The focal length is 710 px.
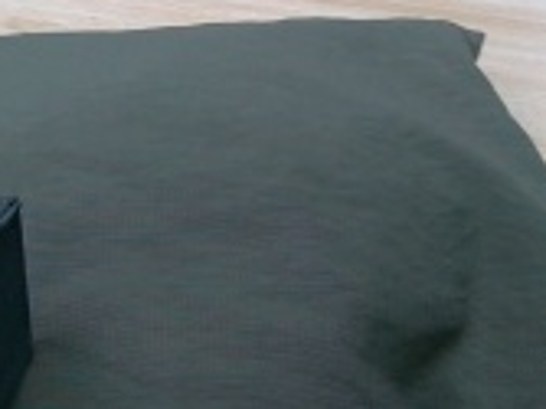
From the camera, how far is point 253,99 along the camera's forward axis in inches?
5.58

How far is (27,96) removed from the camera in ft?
0.433

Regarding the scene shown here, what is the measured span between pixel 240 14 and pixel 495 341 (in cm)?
15.3

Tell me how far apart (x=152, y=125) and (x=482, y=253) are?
2.63 inches

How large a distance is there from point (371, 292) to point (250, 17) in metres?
0.145

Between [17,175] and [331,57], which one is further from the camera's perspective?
[331,57]

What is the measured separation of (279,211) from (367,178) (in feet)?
0.062

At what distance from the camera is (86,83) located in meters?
0.137

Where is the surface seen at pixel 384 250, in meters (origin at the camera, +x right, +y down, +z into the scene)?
(0.020, 0.008, 0.129)

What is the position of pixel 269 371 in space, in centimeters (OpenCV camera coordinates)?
(-0.1, 2.7, 11.5)

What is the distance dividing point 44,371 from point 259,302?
4.0 cm

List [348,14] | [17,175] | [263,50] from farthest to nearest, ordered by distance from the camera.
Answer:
[348,14], [263,50], [17,175]

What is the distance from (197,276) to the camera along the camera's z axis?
12.0 centimetres

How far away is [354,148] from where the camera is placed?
0.137 m

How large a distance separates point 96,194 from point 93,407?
0.126 ft

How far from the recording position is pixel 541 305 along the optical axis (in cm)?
13.0

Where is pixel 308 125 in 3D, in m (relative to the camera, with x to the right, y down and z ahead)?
(0.007, -0.015, 0.139)

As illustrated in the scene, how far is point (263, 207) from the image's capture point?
12.7 cm

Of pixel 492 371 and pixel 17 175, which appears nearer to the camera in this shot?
pixel 17 175

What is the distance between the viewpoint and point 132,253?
0.394ft

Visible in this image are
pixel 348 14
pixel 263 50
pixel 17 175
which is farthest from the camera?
pixel 348 14

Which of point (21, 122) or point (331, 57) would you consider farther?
point (331, 57)

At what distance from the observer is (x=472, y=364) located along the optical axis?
0.428ft
